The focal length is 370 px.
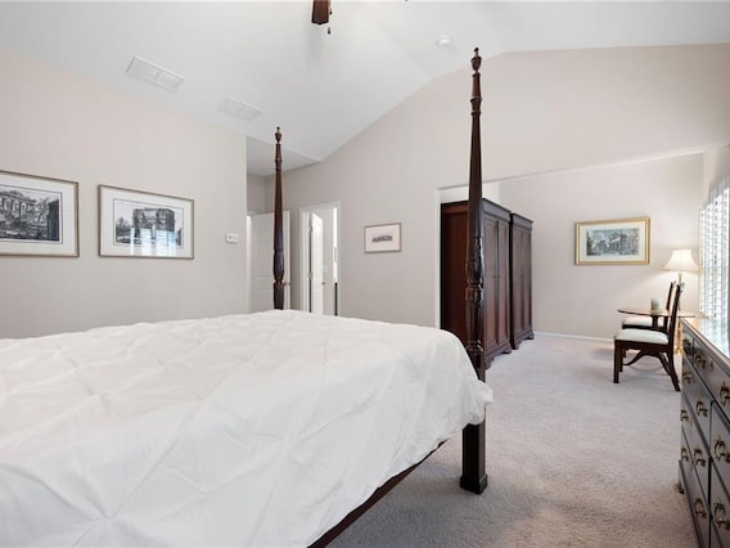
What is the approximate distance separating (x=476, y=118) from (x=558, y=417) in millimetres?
2229

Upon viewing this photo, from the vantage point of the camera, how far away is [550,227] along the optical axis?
20.3ft

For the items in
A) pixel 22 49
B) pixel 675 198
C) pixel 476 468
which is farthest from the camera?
pixel 675 198

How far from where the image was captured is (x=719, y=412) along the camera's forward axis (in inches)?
45.3

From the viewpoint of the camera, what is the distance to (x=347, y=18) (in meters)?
3.35

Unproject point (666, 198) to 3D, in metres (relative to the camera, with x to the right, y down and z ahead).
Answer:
(4.30, -1.07, 5.20)

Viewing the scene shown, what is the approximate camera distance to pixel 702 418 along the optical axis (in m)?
1.37

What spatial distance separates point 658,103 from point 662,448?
2.73 m

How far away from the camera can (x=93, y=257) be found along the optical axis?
3.20 metres

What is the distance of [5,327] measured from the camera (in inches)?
108

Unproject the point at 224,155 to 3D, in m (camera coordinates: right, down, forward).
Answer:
(-1.57, -1.33, 4.17)

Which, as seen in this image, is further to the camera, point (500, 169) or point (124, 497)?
point (500, 169)

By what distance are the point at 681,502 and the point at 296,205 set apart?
523cm

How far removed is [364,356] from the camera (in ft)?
4.15

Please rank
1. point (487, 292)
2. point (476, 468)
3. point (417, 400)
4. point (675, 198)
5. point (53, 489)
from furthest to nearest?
point (675, 198) → point (487, 292) → point (476, 468) → point (417, 400) → point (53, 489)

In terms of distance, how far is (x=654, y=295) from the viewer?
5.27 m

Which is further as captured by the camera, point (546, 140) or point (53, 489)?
point (546, 140)

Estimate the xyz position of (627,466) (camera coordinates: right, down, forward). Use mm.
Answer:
(1489, 1086, 2070)

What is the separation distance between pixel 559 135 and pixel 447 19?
1503 millimetres

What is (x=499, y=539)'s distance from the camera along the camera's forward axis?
5.00ft

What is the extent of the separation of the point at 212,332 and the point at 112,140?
103 inches

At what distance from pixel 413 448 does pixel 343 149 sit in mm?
4538

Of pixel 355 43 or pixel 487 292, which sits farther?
pixel 487 292
